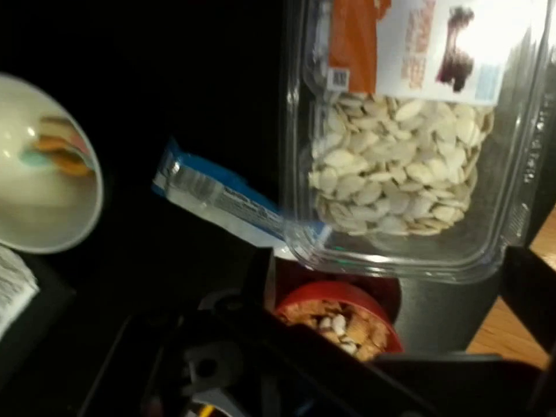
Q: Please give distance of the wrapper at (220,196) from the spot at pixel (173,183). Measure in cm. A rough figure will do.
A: Approximately 4 centimeters
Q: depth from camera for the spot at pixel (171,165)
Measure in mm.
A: Approximately 335 millimeters
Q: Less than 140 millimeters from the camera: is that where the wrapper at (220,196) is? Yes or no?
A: No
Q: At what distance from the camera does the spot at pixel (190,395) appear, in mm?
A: Approximately 115 millimeters
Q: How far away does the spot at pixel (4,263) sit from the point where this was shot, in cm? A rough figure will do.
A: Approximately 35 centimeters
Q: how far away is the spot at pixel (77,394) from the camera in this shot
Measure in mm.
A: Approximately 449 millimeters
